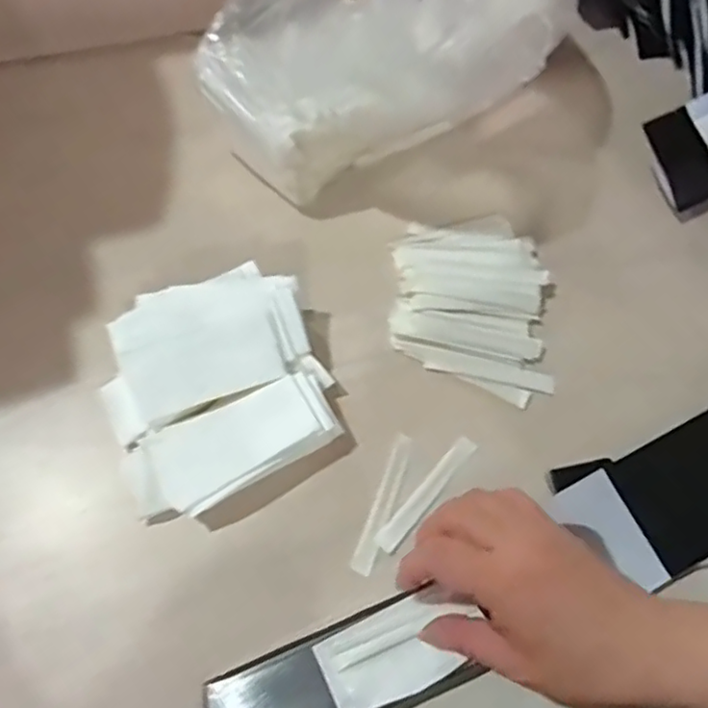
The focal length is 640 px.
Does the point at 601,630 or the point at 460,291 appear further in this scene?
the point at 460,291

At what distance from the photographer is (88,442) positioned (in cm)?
42.1

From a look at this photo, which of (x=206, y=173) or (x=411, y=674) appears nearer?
(x=411, y=674)

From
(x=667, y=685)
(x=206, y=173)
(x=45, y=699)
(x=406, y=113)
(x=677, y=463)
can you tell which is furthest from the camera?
(x=677, y=463)

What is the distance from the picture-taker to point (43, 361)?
0.448 meters

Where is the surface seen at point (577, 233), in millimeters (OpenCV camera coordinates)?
(178, -96, 509)

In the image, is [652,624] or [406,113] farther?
[406,113]

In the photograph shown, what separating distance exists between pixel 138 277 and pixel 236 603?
0.238 meters

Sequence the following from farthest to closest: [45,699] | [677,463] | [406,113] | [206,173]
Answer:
[677,463]
[206,173]
[406,113]
[45,699]

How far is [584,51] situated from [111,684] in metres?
0.612

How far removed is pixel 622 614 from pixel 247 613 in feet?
0.716

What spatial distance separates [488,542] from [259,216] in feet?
0.991

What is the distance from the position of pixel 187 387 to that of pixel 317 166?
0.191m

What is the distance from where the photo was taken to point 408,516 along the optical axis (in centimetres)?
40.6

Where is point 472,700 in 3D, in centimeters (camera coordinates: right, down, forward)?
(6.8, 19.9, 36.6)

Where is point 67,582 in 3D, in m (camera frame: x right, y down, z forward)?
(-0.173, 0.138, 0.387)

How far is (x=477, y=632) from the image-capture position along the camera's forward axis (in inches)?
13.28

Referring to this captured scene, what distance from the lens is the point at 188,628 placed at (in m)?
0.387

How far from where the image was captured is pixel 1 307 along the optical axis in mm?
463

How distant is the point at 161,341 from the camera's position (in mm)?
414

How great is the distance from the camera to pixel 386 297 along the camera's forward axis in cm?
46.6

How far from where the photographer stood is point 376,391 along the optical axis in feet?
1.446

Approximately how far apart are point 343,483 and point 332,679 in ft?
0.377
